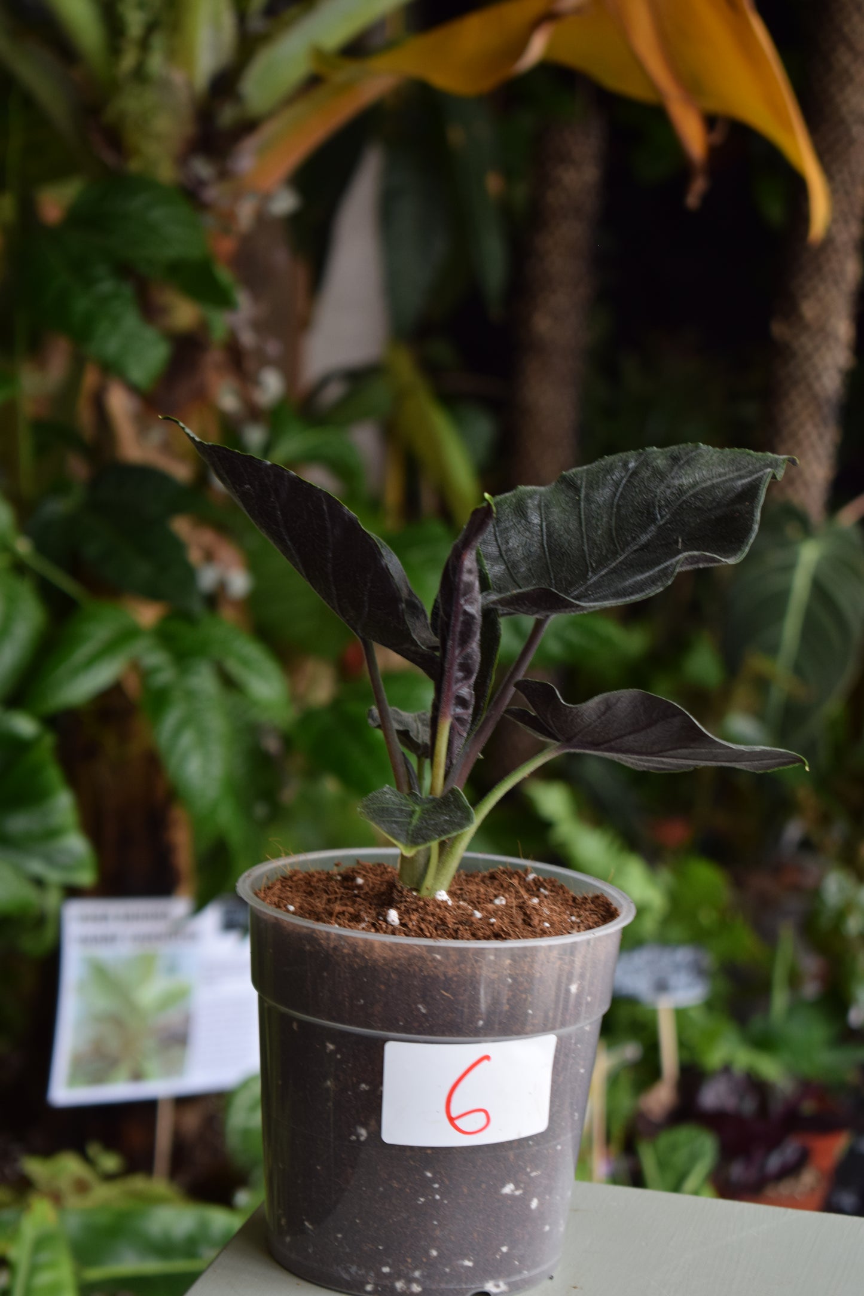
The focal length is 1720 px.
### Estimate the distance between the camera and the dark velvety leaf located at (625, 526). Use mm. Digits only.
502

